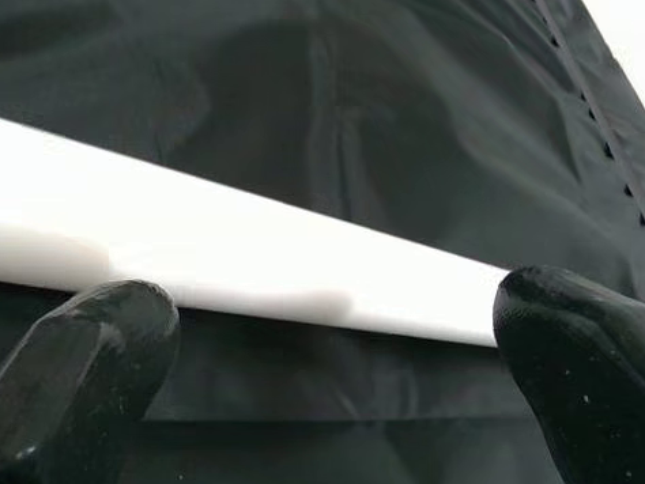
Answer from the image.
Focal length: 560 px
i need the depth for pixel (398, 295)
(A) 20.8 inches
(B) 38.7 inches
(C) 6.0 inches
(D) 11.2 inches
(C)
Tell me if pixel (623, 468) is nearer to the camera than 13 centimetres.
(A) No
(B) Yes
(B)
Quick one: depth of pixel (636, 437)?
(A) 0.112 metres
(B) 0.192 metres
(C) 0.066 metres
(C)
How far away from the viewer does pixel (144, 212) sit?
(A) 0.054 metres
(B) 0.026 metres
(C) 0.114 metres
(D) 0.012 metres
(C)
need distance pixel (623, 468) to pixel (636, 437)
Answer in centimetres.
0.5 centimetres
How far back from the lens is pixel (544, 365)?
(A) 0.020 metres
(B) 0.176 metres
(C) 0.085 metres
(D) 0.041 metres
(C)
